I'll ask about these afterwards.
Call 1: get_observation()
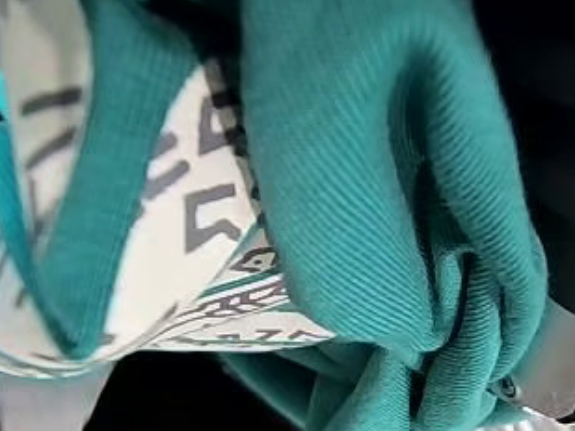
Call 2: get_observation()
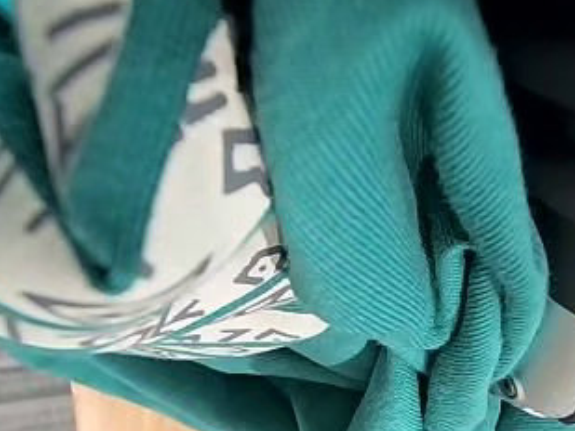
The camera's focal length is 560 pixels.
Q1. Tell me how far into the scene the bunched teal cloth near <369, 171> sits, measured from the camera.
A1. 59 mm

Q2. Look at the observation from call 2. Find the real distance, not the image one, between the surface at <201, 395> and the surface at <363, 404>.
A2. 43 mm

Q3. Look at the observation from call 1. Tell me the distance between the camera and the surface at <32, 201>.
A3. 71 mm

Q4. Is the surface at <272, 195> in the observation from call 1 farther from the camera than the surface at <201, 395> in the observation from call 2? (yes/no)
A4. No

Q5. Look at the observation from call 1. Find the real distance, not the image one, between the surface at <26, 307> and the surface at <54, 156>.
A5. 21 mm

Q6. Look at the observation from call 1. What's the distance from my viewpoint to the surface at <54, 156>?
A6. 67 mm

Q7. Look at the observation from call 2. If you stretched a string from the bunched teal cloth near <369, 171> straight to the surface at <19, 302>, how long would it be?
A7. 39 mm

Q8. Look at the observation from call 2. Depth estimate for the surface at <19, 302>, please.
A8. 62 mm

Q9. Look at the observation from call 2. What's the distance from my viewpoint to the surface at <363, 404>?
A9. 93 mm

